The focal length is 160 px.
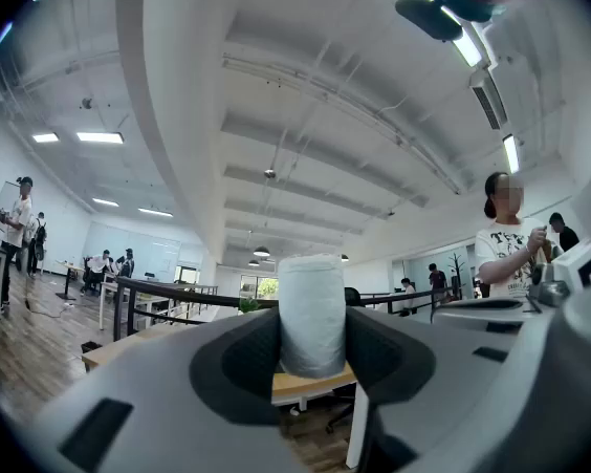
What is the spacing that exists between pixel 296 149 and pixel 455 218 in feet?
14.417

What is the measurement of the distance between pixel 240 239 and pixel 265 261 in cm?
138.8

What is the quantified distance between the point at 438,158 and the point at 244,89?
352.5 centimetres

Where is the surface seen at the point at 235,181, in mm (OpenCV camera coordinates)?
(-1609, -1428, 3937)

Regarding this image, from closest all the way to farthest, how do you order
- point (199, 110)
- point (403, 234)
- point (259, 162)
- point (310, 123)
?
point (199, 110) < point (310, 123) < point (259, 162) < point (403, 234)

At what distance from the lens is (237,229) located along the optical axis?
5.820m

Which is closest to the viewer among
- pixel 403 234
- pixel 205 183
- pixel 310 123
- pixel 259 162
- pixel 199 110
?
pixel 199 110

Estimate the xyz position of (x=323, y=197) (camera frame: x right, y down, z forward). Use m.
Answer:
(0.773, -1.091, 4.289)

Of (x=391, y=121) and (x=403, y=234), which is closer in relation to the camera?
(x=391, y=121)

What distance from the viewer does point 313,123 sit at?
87.92 inches

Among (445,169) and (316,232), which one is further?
(316,232)

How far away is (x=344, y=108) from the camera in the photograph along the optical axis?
5.498ft

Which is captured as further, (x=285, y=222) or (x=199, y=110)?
(x=285, y=222)

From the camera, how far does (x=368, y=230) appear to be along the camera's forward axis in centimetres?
582.2

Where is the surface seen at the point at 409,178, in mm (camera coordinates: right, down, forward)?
(2703, -1373, 3086)

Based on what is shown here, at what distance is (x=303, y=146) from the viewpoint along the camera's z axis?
2679 millimetres

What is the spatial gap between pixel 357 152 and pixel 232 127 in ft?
7.736

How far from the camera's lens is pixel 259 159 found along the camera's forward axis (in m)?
3.227

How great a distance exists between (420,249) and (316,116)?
4.390 m

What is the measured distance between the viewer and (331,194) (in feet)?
14.095

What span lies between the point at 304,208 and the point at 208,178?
3059 millimetres

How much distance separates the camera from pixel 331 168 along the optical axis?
10.737ft

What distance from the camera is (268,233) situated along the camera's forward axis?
6.124m
